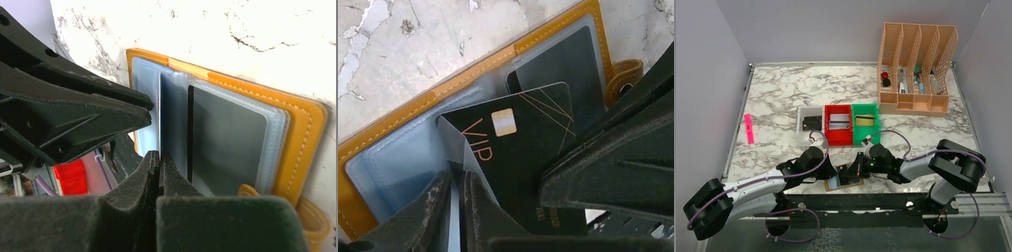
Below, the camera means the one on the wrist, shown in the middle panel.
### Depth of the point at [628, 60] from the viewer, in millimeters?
Approx. 206 millimeters.

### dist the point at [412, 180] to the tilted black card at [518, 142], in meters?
Approx. 0.047 meters.

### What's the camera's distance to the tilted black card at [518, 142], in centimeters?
Approx. 15.1 centimeters.

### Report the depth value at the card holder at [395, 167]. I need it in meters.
Approx. 0.135 meters.

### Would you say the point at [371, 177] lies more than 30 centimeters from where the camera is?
No.

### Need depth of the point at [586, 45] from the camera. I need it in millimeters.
Approx. 185 millimeters.

